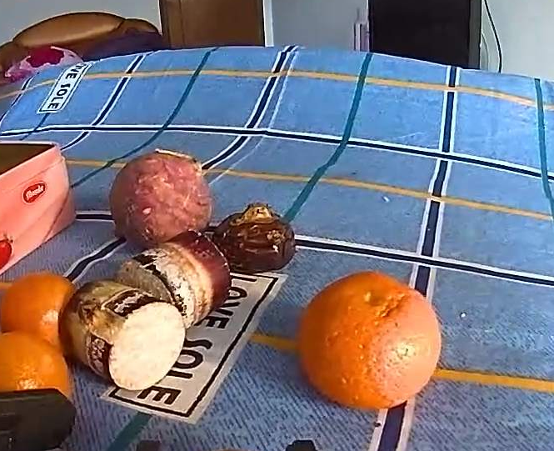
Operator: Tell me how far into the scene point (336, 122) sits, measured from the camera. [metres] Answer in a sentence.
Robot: Looking through the camera, point (336, 122) is about 0.408 m away.
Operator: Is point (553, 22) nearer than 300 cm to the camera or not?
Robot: yes
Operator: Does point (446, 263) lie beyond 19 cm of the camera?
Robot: yes
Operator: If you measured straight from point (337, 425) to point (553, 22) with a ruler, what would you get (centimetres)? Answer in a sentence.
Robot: Taking depth into account, point (337, 425) and point (553, 22) are 156.4 cm apart.
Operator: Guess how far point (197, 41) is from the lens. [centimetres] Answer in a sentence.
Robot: Seen from the camera, point (197, 41) lies at a depth of 428.6 cm.
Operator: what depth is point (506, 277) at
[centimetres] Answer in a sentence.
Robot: The estimated depth of point (506, 277) from the camera is 22.7 cm.
